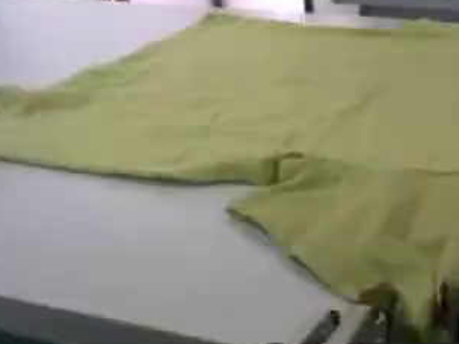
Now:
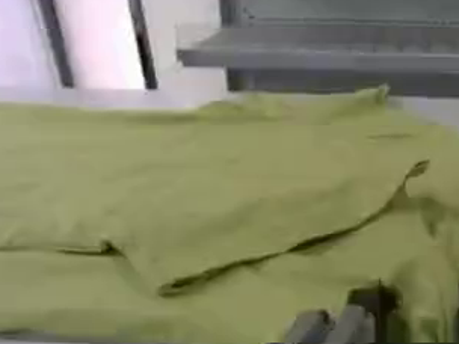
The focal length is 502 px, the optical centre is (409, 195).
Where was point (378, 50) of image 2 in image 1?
out of view
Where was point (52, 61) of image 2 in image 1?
out of view
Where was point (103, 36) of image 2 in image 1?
out of view
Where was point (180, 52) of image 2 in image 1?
out of view
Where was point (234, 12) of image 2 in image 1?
out of view
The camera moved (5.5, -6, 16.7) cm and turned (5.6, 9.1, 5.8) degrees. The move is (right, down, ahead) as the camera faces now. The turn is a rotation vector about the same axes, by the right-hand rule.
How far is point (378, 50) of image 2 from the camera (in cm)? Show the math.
Match in image 1: out of view, so can't triangulate
Depth by eye: about 109.2 cm
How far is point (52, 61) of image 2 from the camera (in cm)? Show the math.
Match in image 1: out of view, so can't triangulate
Depth by eye: about 169.4 cm
